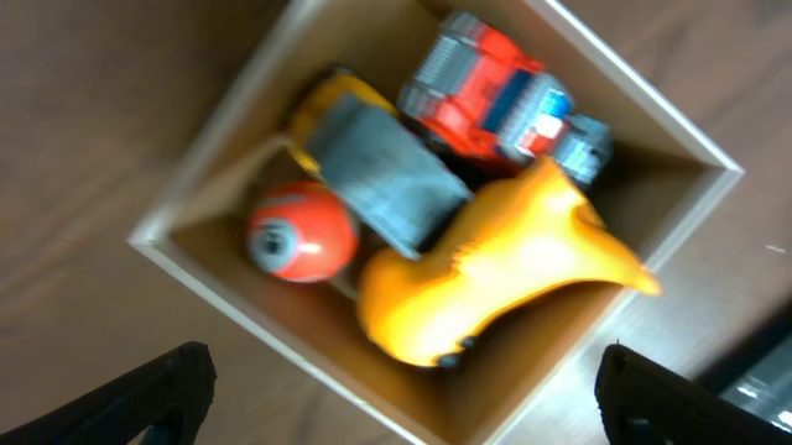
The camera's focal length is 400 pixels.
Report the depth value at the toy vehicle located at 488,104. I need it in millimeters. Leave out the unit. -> 185
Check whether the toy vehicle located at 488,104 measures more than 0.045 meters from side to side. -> yes
